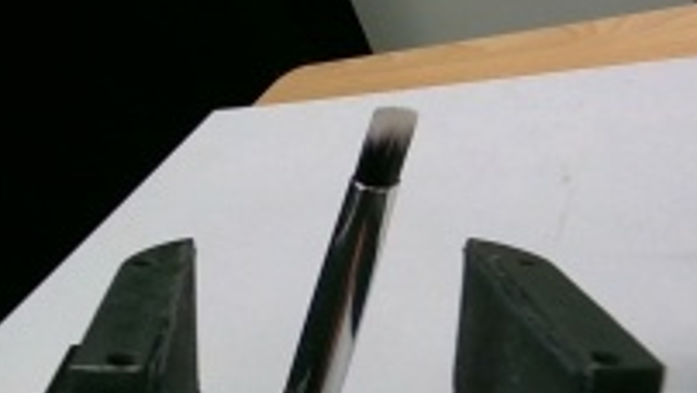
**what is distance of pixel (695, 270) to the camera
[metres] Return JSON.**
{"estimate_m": 0.291}

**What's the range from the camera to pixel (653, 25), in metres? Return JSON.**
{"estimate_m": 0.489}

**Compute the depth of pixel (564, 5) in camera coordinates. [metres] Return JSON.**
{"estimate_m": 1.590}

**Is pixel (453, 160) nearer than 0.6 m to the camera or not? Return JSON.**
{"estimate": true}

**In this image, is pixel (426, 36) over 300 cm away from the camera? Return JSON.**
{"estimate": false}

